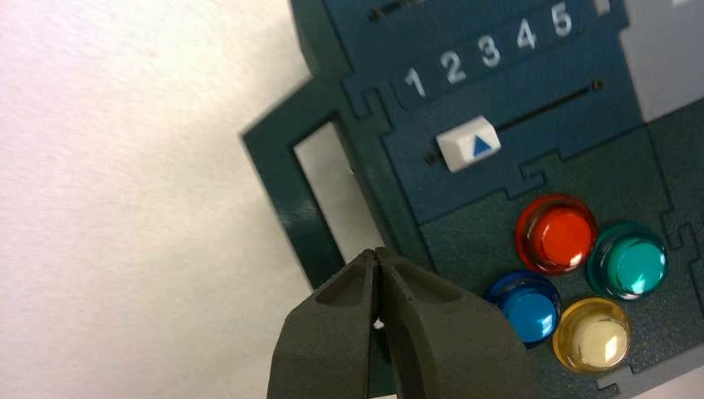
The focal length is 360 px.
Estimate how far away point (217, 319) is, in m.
0.23
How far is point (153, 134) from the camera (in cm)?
21.7
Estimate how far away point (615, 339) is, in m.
0.14
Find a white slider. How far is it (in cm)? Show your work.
Location: (467, 142)
Edge pixels: (442, 155), (495, 131)
Size in the image = √((495 - 442)² + (155 - 131)²) = 58 px
Actual size ≈ 2.0 cm
Distance = focal length × actual size / size in the image = 360 × 2.0 / 58 = 12.4 cm
